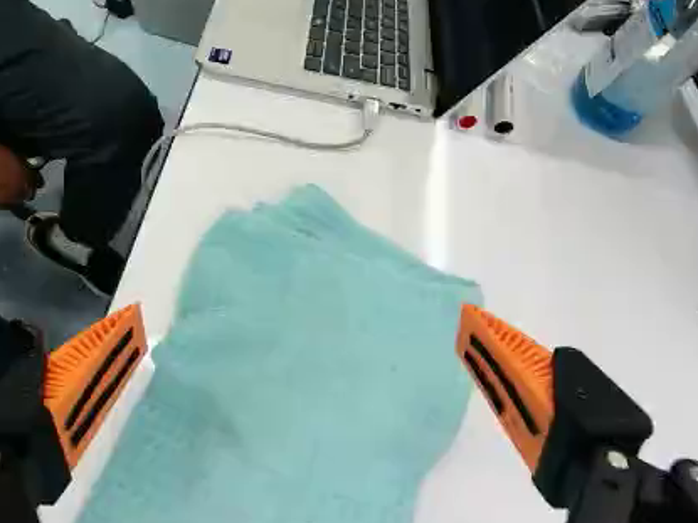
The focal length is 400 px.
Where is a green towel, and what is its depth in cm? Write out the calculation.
Location: (296, 416)
Edge pixels: (157, 369), (419, 483)
Size in pixels = sqrt((419 - 157)^2 + (483 - 369)^2) = 286 px
Physical size ≈ 15.6 cm
Distance = focal length * physical size / size in pixels = 400 * 15.6 / 286 = 21.8 cm
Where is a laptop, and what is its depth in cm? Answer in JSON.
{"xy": [337, 9], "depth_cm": 41.7}
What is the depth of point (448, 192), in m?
0.34
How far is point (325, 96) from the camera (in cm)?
37.1
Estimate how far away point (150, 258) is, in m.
0.27
